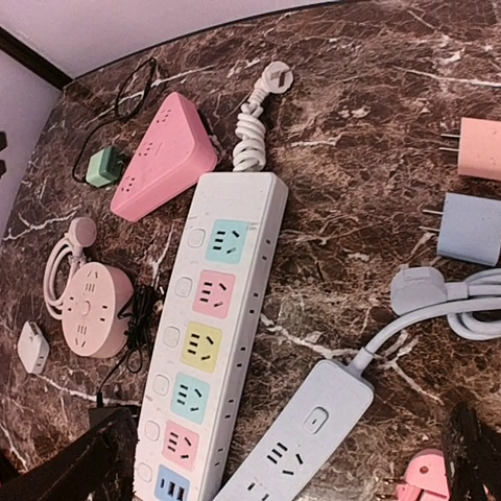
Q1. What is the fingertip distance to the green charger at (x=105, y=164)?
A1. 40.3 centimeters

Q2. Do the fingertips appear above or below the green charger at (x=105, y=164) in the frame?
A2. below

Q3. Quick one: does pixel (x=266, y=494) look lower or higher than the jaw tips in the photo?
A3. lower

